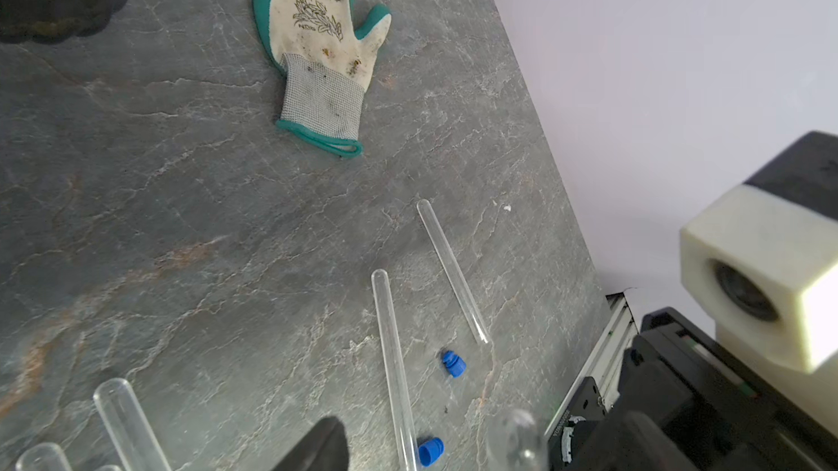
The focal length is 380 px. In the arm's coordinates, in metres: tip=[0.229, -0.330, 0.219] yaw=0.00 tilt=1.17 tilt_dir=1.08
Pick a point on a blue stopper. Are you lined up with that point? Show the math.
Blue stopper: at (430, 449)
Spot straight below the gripper: (215, 437)
Offset right in the picture ~ 0.149 m
Offset up in the picture ~ -0.009 m
Picture right, in the arm's axes = (cos(yaw), sin(yaw)) = (cos(0.00), sin(0.00)) = (1.000, 0.000)
Picture up, in the arm's axes = (-sin(yaw), cos(yaw)) = (0.000, 1.000)
Move = offset right * picture right + offset up * picture up = 0.149 * (1.000, 0.000) + (-0.009) * (0.000, 1.000) = (0.149, -0.009) m
Goal = tip + move = (0.229, -0.330) + (0.149, -0.009) = (0.378, -0.339) m
Length of the move = sqrt(0.149**2 + (-0.009)**2) = 0.149 m
Lined up (within 0.02 m)? 0.149 >= 0.02, so no
